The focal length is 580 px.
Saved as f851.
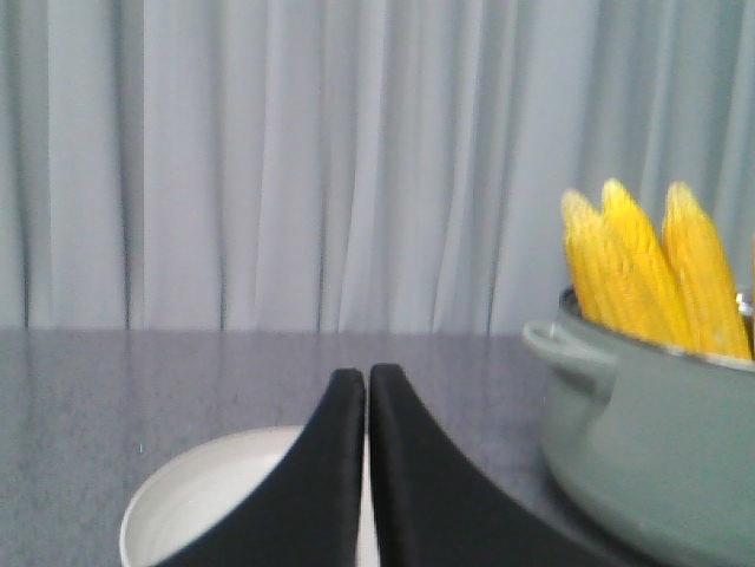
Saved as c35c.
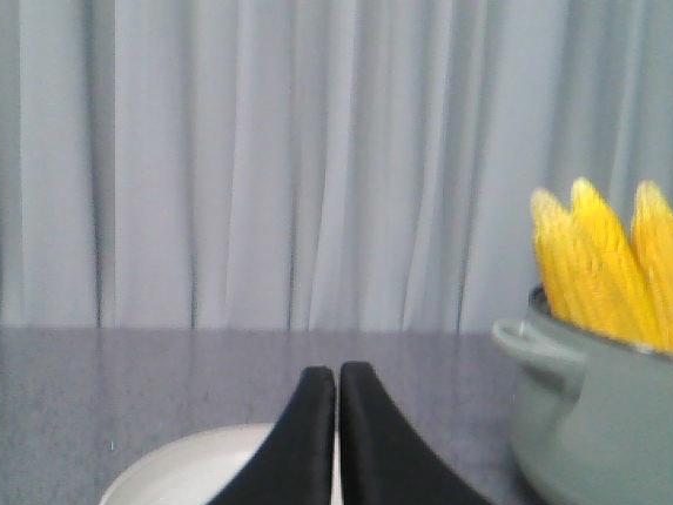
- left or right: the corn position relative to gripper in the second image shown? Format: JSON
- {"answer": "right"}
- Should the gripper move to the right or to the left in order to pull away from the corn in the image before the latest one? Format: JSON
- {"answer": "left"}
